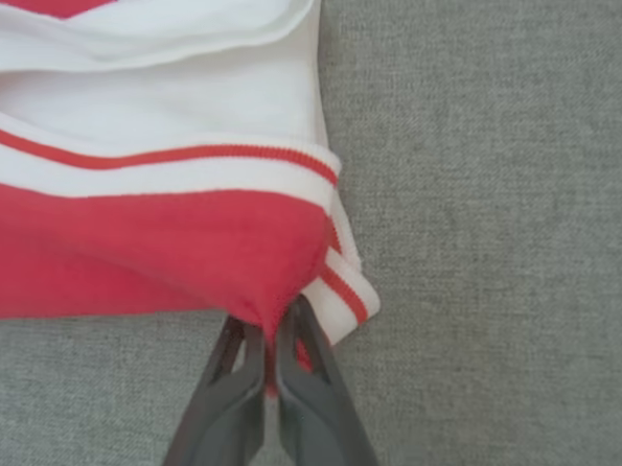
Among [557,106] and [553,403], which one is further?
[557,106]

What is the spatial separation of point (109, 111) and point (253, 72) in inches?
1.46

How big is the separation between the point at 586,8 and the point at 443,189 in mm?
63

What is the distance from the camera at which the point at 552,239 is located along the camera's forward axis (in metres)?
0.12

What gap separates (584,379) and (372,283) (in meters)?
0.05

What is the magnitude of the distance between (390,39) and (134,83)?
70 mm

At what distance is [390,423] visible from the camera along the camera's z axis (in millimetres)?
115

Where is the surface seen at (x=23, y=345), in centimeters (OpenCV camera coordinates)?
(-7.9, 3.1, 13.5)

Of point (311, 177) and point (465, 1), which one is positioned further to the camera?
point (465, 1)

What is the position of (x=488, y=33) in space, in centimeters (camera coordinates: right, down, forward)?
(4.7, -5.3, 14.1)

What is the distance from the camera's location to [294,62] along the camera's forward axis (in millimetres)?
126

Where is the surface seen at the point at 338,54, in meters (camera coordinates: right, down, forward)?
(0.007, -0.050, 0.146)

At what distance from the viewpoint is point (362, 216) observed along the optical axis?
0.13 m

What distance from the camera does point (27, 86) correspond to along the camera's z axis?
0.428 ft

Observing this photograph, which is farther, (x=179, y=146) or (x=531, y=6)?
(x=531, y=6)

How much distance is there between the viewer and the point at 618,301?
11.5 cm

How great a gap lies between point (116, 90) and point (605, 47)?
12.4cm

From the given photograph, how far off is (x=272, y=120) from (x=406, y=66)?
1.78 inches

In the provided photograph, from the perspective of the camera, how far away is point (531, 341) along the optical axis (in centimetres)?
11.4

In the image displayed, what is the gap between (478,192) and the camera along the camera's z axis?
0.418 ft

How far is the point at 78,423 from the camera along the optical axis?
12.9cm
